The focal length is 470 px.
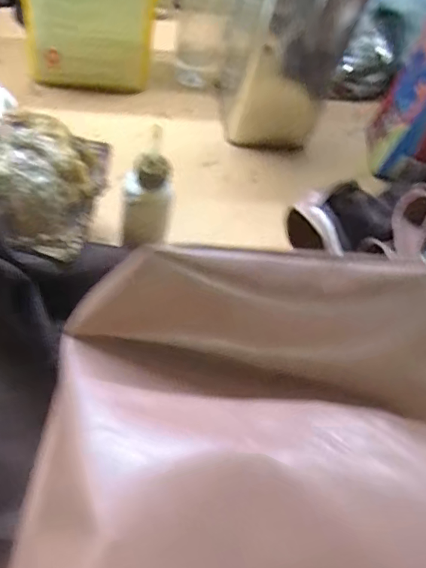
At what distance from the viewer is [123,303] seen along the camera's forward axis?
0.878 feet

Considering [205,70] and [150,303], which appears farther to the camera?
[205,70]

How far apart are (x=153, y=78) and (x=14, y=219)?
0.401m

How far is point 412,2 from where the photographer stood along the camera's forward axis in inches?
29.50

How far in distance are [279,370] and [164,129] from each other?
0.468 metres

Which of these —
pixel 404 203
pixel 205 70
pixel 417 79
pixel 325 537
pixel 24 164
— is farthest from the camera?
pixel 205 70

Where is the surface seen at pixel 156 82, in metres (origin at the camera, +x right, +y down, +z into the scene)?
(-0.087, -0.260, 0.719)

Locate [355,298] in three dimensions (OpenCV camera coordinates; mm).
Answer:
(76, 14, 286)

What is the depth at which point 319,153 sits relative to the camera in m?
0.674

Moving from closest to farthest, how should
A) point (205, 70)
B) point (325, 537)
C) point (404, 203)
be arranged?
point (325, 537)
point (404, 203)
point (205, 70)

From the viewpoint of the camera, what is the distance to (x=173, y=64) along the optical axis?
74.2 centimetres

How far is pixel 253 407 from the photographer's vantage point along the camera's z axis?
26.0 cm

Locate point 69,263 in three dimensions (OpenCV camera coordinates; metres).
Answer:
(-0.125, -0.014, 0.401)

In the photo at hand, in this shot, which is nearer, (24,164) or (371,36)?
(24,164)

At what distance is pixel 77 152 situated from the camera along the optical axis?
437 millimetres

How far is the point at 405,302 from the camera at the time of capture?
0.289 metres

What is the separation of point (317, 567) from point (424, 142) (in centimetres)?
54.6

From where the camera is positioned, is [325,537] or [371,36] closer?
[325,537]

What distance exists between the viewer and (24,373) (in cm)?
34.3

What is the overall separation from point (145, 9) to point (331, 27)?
0.220 metres

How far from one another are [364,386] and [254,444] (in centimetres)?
8.7

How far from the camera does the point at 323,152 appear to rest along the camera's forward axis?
0.669 m

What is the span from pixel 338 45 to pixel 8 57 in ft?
1.427
